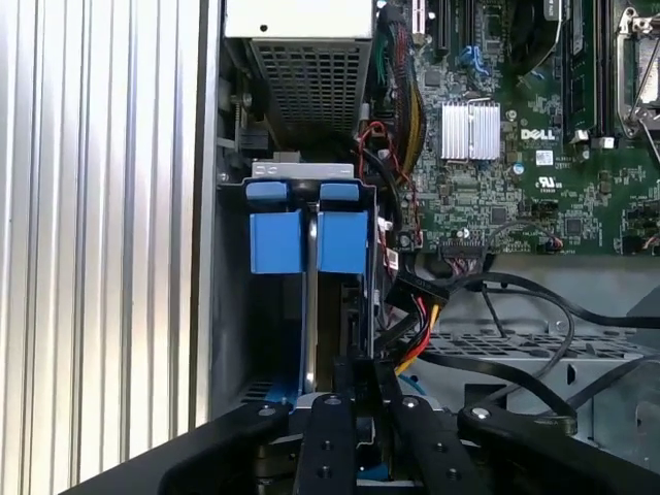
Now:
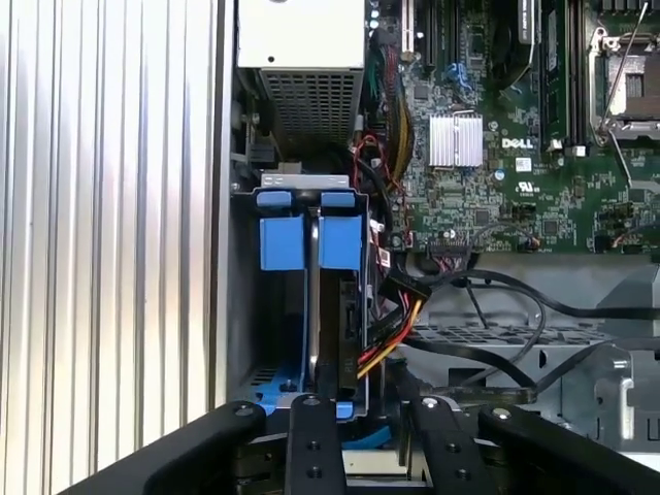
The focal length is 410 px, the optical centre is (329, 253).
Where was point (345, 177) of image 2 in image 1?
[349, 166]
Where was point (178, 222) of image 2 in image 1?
[169, 219]
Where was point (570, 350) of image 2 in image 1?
[603, 365]
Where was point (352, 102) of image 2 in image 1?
[357, 83]
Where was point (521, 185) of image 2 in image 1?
[541, 180]
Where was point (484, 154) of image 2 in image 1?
[501, 146]
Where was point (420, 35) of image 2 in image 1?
[431, 16]
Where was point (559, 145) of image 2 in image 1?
[585, 136]
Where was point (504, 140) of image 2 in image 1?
[523, 131]
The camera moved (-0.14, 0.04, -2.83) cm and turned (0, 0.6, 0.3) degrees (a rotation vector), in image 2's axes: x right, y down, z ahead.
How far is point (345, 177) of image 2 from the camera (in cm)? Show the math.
Same point in image 1: (349, 166)
Lens distortion: small
Corrected for the turn = (349, 166) rotated by (0, -0.6, -0.3) degrees = (344, 166)
Parallax in y = 166 - 177 = -11 px
Pixels from centre = 166 - 253 = -87 px
Depth = (focal length * move down - pixels from centre * move ahead) / parallax = (410 * 0.04 - (-87) * (-2.83)) / (-11) = (16.4 - 246.21) / (-11) = -229.81 / (-11) = 20.9 cm
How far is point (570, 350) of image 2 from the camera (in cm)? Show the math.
Same point in image 1: (603, 365)
Lens distortion: small
Corrected for the turn = (603, 365) rotated by (0, -0.6, -0.3) degrees = (597, 363)
Parallax in x = 597 - 570 = 27 px
Pixels from centre = 597 - 329 = 268 px
Depth = (focal length * move right - pixels from centre * move ahead) / parallax = (410 * (-0.14) - 268 * (-2.83)) / 27 = (-57.4 - (-758.44)) / 27 = 701.04 / 27 = 26.0 cm
